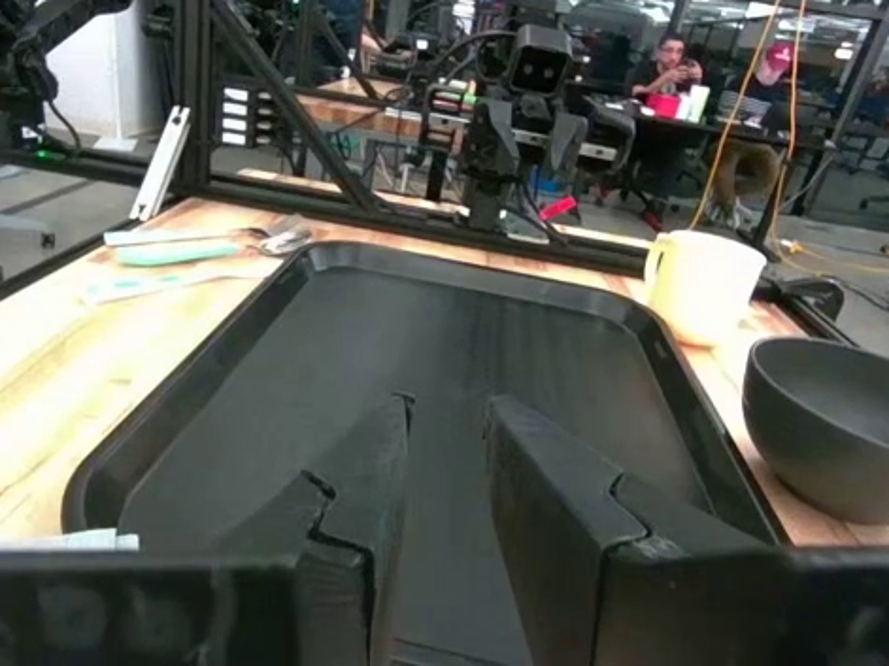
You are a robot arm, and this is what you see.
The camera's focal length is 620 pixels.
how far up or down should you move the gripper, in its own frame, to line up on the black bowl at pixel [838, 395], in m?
0.145 m down
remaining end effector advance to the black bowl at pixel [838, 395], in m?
0.294 m
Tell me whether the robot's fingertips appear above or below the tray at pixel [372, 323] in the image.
below
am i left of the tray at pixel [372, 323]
no
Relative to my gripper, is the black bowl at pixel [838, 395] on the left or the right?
right
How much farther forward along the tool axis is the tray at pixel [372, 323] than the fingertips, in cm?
39.5 cm
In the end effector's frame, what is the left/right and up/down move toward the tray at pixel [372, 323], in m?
0.037 m left, 0.128 m down
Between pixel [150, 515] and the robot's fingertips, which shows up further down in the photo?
pixel [150, 515]
